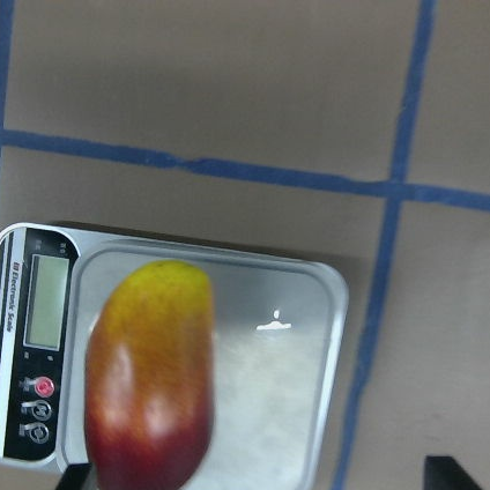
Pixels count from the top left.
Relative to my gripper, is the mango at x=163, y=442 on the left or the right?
Should be left.
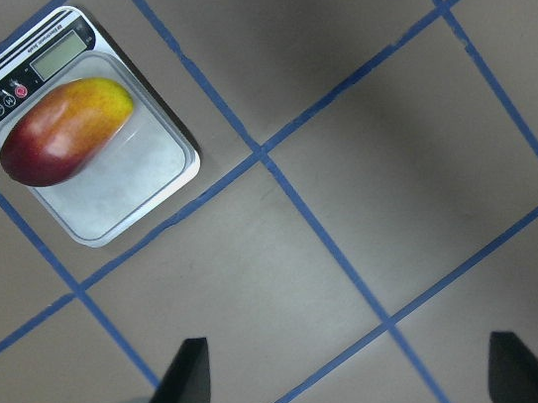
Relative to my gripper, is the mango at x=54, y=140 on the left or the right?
Should be left.
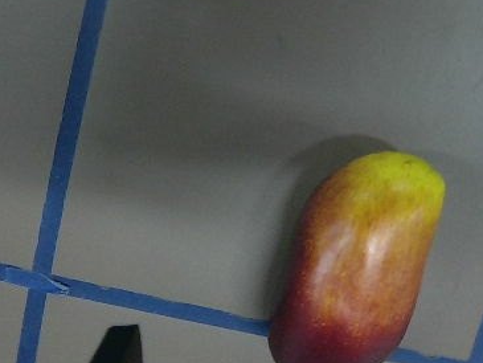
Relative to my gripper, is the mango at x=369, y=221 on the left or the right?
Should be right.
